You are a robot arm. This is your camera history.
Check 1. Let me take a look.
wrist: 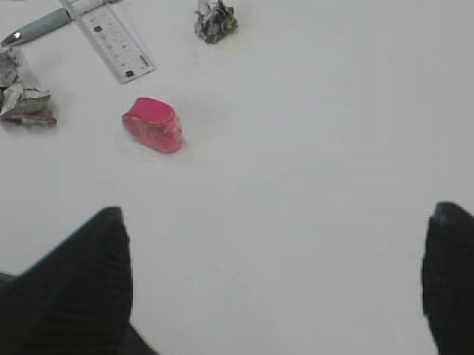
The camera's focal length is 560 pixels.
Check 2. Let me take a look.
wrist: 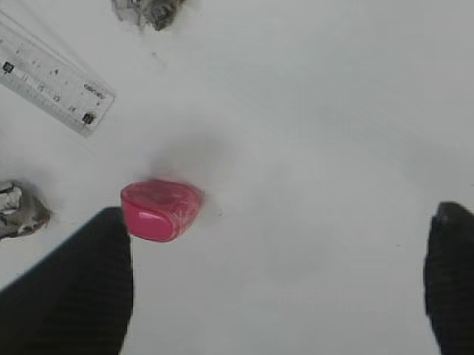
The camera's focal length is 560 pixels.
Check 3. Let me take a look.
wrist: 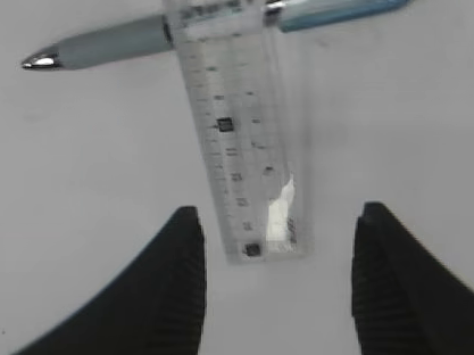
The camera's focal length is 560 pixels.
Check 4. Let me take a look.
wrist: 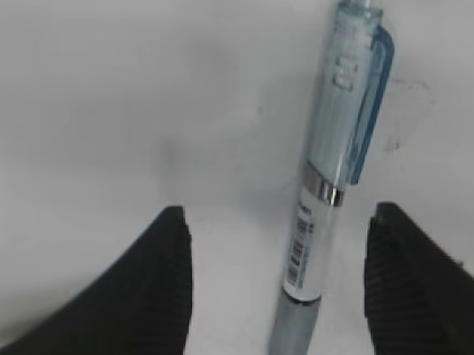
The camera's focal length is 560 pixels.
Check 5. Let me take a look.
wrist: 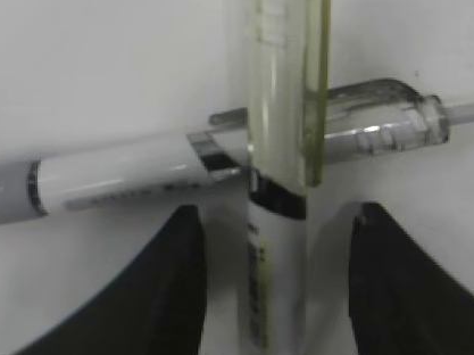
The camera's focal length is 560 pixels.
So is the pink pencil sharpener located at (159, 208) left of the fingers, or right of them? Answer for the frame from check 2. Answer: left
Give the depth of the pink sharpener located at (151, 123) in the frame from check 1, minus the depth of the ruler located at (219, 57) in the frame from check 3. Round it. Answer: 17 cm
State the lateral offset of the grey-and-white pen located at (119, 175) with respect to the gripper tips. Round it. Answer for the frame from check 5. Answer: left 3 cm
